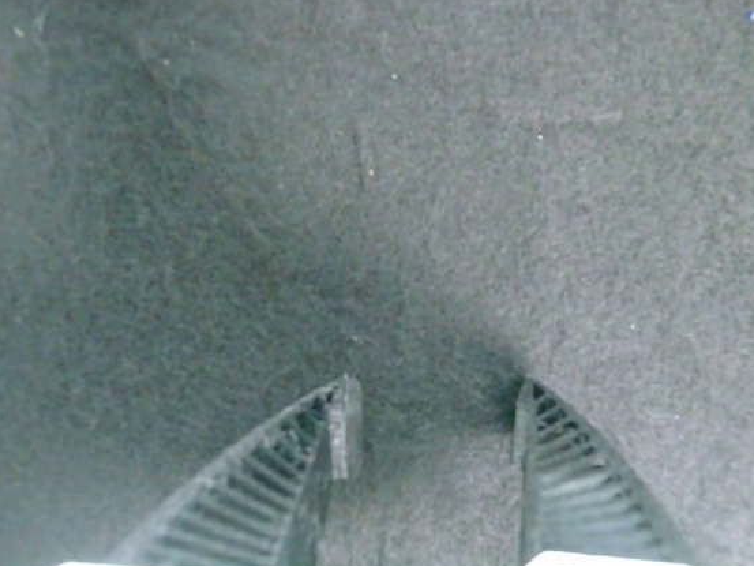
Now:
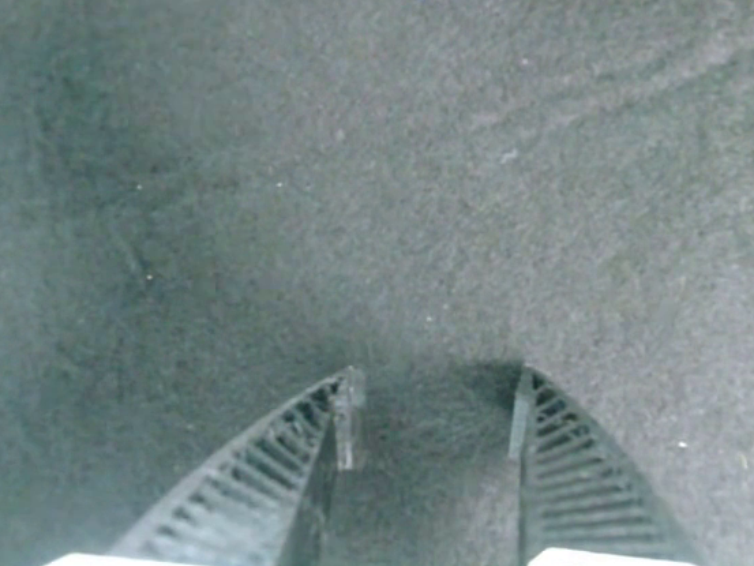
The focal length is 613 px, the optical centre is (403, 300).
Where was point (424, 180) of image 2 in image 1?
[680, 194]
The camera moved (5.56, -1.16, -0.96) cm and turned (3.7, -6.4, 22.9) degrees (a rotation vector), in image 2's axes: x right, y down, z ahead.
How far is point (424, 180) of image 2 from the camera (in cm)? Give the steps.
In image 1: (680, 194)
Lens distortion: small
Corrected for the turn = (680, 194) rotated by (-3.7, 6.4, -22.9) degrees = (701, 112)
Shift in x = 701 - 424 = 277 px
Pixels from centre = 701 - 403 = 298 px
Depth = (focal length * move right - pixels from centre * move ahead) / shift = (613 * 5.56 - 298 * (-0.96)) / 277 = (3408.28 - (-286.08)) / 277 = 3694.36 / 277 = 13.3 cm
